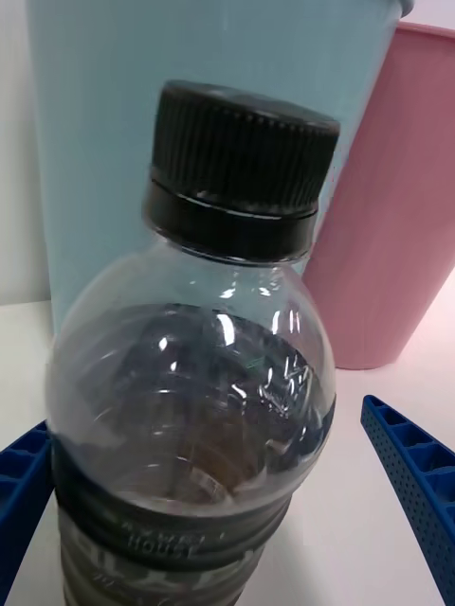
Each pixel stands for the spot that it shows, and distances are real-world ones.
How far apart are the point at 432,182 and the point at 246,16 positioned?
0.16 metres

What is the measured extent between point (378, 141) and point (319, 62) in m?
0.10

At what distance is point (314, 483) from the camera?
0.21 metres

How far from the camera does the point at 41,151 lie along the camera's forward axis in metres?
0.16

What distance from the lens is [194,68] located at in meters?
0.11

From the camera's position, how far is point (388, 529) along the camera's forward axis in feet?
0.64

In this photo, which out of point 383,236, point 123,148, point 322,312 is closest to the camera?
point 123,148

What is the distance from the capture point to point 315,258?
10.29 inches

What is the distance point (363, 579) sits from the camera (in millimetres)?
173

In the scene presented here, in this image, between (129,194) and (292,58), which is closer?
(292,58)

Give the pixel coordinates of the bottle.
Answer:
(194, 417)

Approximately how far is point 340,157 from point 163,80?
0.09 metres

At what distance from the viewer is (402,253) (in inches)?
9.56

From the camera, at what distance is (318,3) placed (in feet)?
0.36

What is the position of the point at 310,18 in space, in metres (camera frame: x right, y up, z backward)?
(0.025, 0.087, -0.112)

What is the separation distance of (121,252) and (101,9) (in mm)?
80

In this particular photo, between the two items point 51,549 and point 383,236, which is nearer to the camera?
point 51,549

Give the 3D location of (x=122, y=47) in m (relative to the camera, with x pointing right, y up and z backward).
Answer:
(-0.032, 0.080, -0.114)
